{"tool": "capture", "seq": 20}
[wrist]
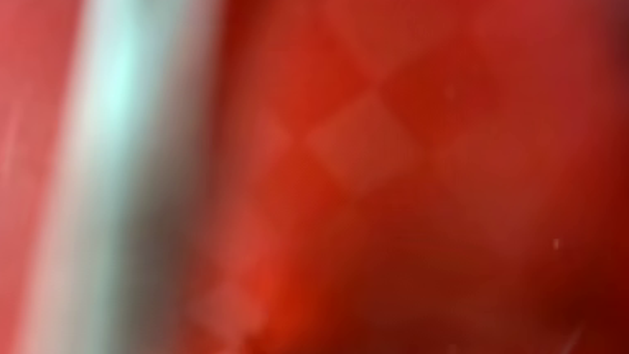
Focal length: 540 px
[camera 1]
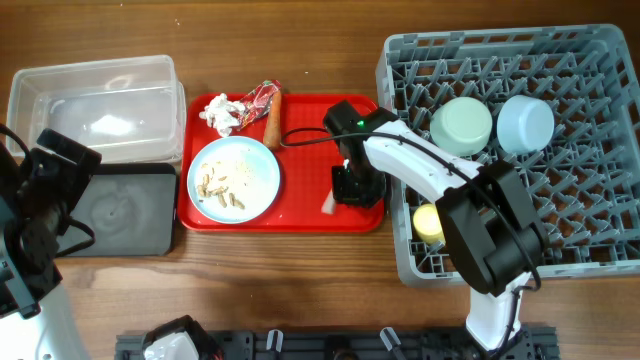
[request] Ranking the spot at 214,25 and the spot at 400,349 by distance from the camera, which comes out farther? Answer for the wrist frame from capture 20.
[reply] My answer is the spot at 400,349.
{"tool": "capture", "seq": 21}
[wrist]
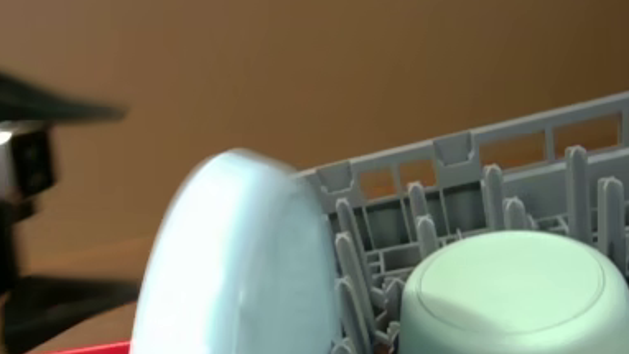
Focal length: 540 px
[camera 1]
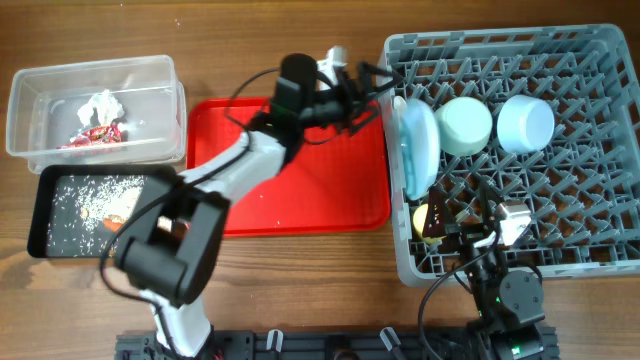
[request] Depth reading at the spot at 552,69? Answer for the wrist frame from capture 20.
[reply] I'd say 7.2cm.
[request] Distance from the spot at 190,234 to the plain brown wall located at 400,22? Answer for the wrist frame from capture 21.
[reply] It comes to 44.6cm.
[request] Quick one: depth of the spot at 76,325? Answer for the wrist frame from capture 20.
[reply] It's roughly 9.7cm from the lens.
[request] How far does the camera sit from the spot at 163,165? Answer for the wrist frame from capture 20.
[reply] About 8.0cm.
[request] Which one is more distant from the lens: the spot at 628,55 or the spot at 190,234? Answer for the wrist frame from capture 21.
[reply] The spot at 628,55 is more distant.
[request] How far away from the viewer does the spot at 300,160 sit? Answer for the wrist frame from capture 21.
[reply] It's roughly 62.8cm from the lens.
